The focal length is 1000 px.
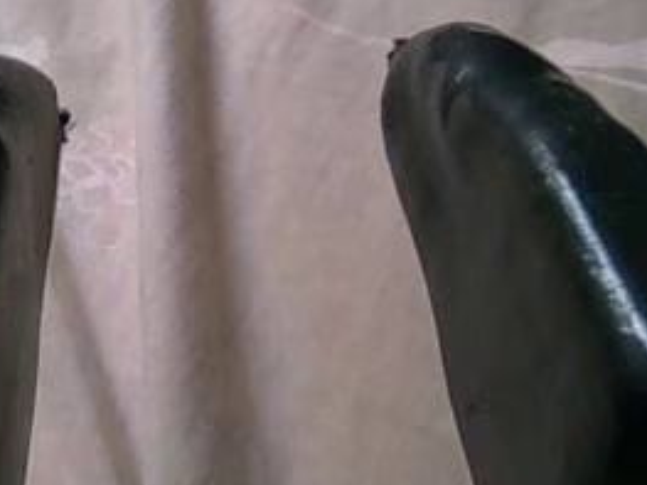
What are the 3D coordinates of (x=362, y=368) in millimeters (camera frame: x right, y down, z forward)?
(9, 32, 258)

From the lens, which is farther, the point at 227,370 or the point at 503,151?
the point at 227,370

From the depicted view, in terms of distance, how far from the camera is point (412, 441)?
0.804 ft

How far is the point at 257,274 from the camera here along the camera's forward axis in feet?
0.908

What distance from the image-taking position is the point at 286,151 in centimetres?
30.3

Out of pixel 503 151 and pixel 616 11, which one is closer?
pixel 503 151

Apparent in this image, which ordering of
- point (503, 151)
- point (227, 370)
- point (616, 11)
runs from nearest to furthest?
point (503, 151) → point (227, 370) → point (616, 11)

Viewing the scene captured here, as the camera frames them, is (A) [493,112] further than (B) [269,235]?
No

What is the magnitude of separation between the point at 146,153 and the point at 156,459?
0.337ft

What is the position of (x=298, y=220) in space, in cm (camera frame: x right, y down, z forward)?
(-0.8, -0.6, 28.7)

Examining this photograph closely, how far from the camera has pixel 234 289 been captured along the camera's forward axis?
0.272 meters

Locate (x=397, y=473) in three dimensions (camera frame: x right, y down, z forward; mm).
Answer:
(17, 55, 241)

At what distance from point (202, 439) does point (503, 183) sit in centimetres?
18.0

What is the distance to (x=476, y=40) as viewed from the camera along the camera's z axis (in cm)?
9.0

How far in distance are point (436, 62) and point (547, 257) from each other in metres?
0.029

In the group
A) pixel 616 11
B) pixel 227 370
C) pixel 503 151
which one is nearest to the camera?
pixel 503 151

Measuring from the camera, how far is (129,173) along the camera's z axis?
300 mm

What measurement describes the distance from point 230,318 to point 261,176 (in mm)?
52

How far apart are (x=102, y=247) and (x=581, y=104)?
0.728ft

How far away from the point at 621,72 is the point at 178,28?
143 millimetres

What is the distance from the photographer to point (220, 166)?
30.1 centimetres

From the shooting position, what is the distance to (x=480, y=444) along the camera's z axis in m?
0.083

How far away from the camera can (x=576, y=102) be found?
0.078 meters
